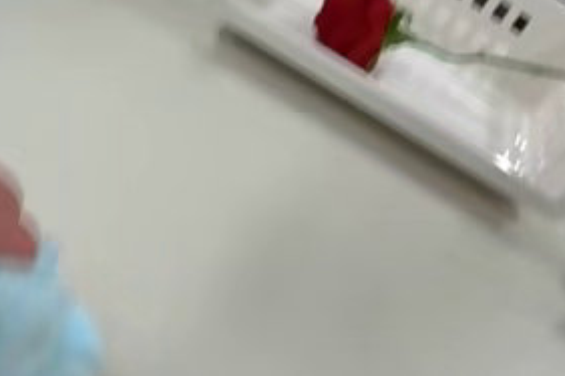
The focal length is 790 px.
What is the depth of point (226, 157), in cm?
55.6
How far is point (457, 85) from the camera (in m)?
0.809
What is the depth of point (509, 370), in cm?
52.5
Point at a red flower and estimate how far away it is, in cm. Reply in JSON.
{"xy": [358, 21], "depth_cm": 68.9}
